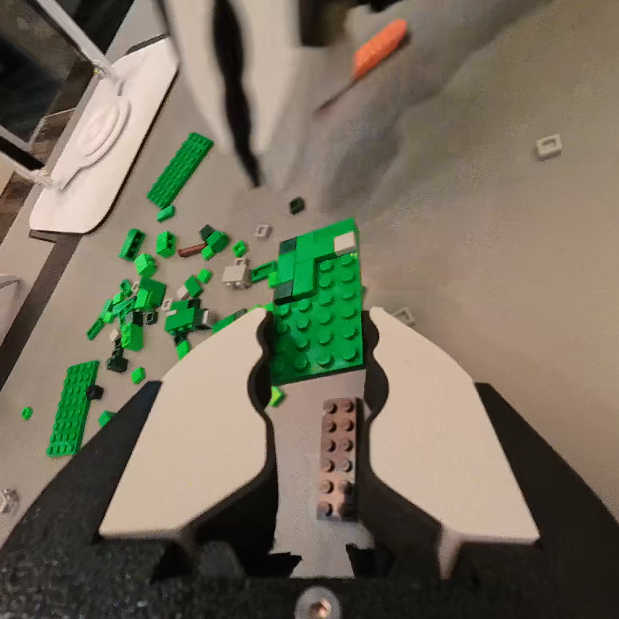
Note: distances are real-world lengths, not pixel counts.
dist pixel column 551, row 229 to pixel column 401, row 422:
12 centimetres
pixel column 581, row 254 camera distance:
14 centimetres
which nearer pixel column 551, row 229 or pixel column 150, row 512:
pixel column 150, row 512
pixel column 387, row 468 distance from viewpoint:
7 centimetres
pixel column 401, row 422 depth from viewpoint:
8 centimetres
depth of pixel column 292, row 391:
18 centimetres
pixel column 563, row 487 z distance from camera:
7 centimetres
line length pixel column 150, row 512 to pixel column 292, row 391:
12 centimetres
